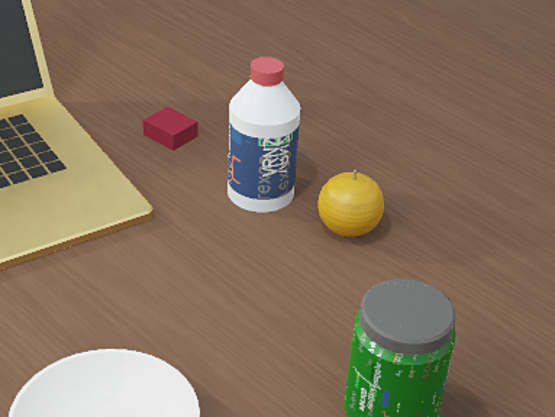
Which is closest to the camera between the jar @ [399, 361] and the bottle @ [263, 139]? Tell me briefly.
The jar is nearer the lens.
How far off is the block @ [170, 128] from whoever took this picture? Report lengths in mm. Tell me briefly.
Maybe 1074 millimeters.
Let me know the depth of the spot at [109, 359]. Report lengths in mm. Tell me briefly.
That's 804 millimeters.
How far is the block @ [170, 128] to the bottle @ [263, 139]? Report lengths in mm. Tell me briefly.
Roughly 160 millimeters in a straight line.
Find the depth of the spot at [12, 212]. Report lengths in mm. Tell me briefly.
Looks like 961 millimeters.
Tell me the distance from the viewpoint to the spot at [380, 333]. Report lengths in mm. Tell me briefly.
Estimated at 717 millimeters.
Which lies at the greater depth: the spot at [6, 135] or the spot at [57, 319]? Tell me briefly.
That's the spot at [6, 135].
